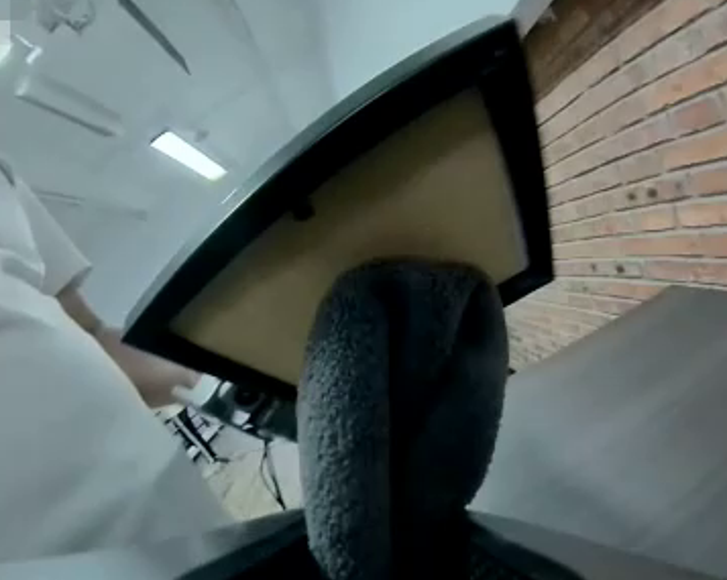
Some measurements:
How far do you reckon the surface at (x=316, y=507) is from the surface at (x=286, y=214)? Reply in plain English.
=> Approximately 84 mm.
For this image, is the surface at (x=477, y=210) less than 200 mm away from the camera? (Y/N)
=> Y
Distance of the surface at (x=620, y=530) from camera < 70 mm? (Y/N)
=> N
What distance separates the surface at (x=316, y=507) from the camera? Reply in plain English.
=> 61 mm or so.
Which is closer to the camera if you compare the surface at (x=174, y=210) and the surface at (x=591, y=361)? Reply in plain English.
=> Looks like the surface at (x=591, y=361).
